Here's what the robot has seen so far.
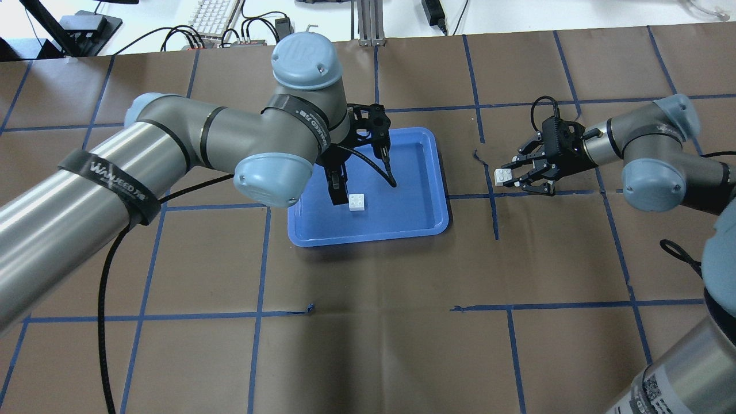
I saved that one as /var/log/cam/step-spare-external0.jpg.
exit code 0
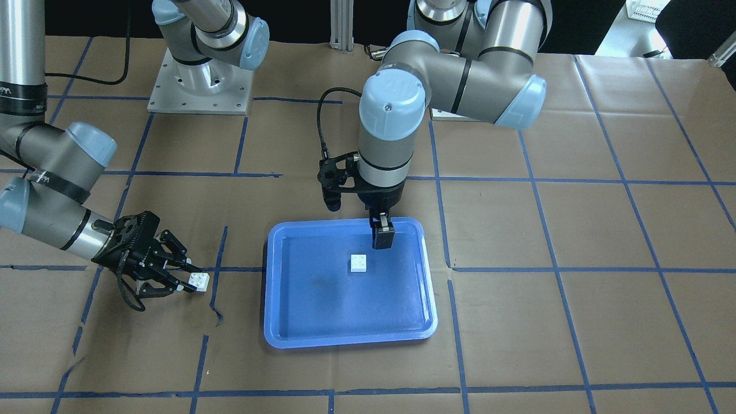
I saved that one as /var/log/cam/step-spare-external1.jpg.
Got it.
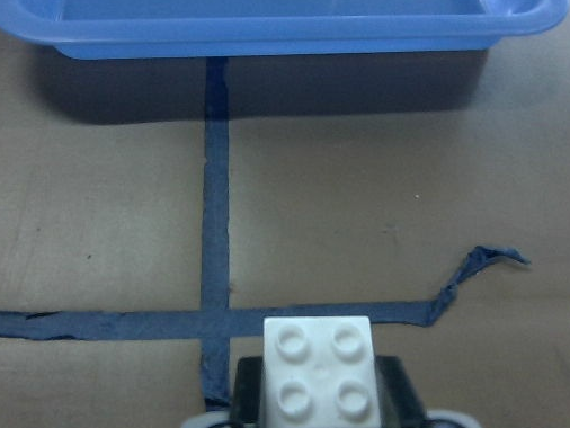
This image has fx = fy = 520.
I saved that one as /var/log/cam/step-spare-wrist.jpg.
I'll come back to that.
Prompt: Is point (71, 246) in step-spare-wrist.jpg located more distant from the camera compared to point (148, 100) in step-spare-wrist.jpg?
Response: No

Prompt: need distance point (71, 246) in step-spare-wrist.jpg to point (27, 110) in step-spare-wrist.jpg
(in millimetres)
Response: 72 mm

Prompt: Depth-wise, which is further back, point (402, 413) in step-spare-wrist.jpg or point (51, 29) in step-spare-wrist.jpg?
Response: Point (51, 29) in step-spare-wrist.jpg

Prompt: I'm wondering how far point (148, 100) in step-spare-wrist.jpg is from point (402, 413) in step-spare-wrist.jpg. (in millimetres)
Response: 170 mm

